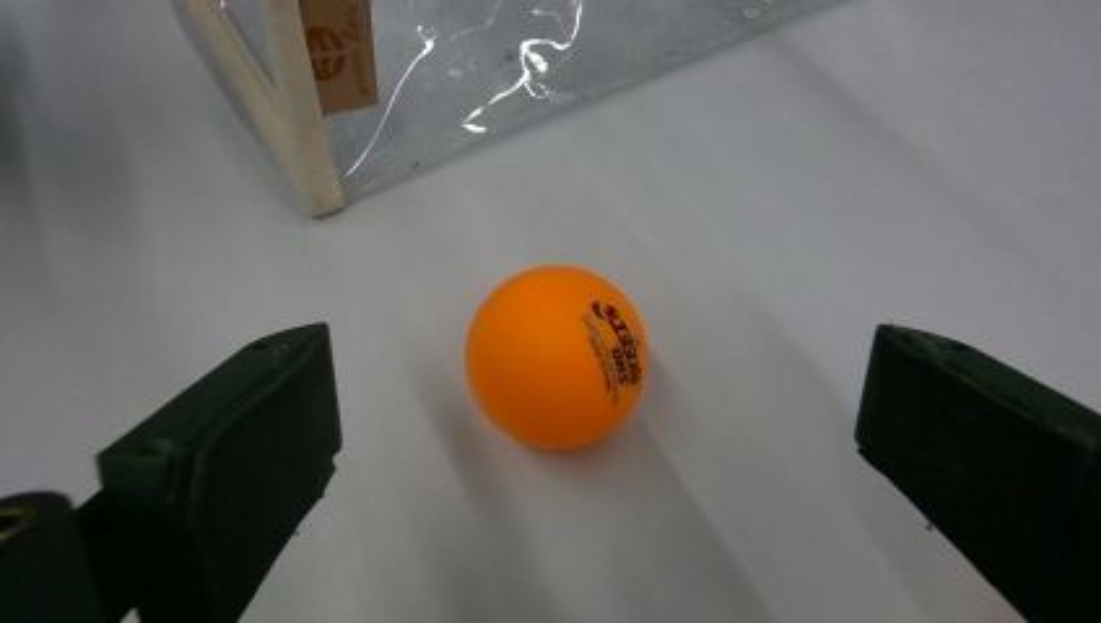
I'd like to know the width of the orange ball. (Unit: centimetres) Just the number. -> 3.8
